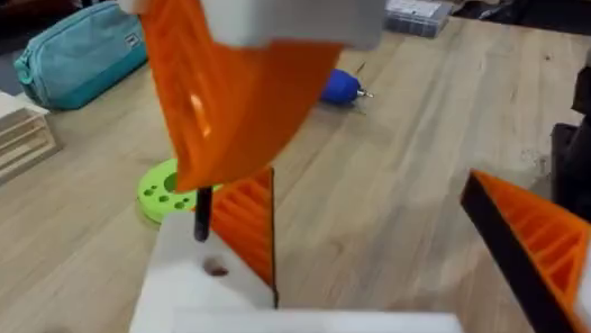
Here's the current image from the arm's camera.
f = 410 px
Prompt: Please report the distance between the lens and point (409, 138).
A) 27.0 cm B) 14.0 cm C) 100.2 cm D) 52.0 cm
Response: D

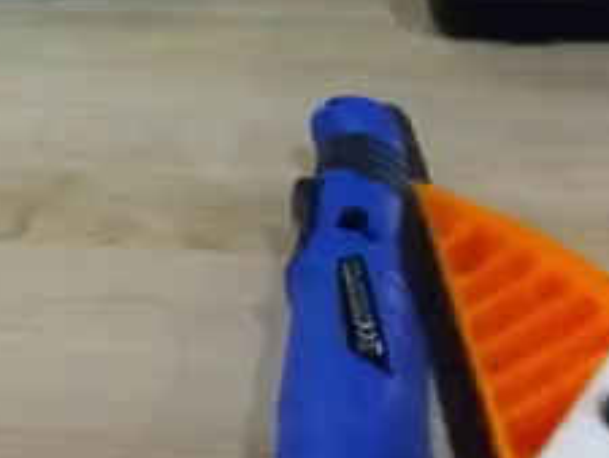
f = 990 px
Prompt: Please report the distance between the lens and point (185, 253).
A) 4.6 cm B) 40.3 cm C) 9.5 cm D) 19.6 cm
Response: B

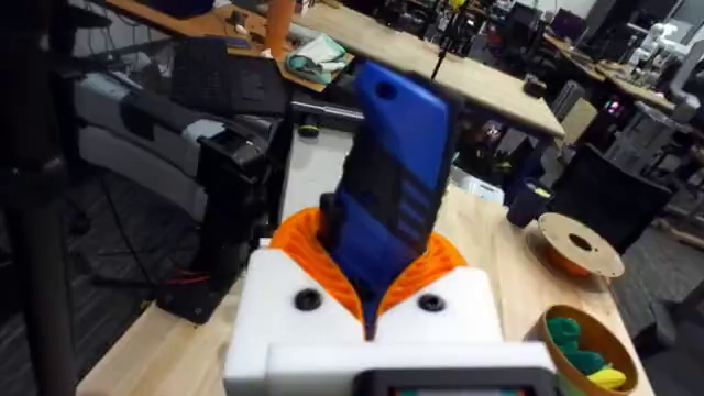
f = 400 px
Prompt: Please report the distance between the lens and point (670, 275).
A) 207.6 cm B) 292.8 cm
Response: B

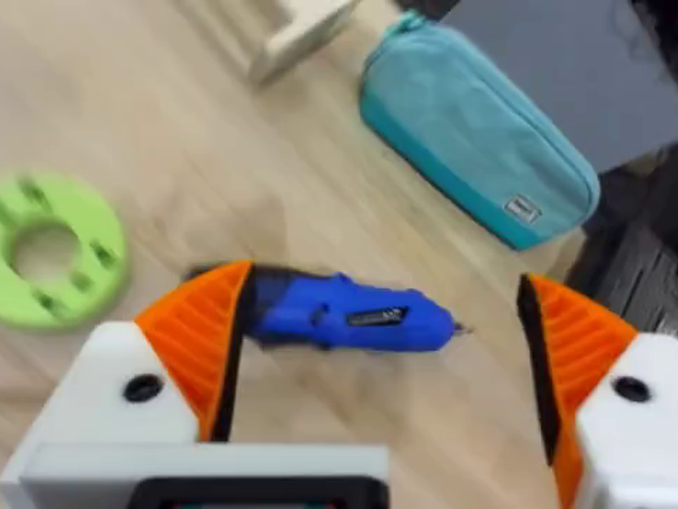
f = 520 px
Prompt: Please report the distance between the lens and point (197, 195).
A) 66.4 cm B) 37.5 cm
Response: B

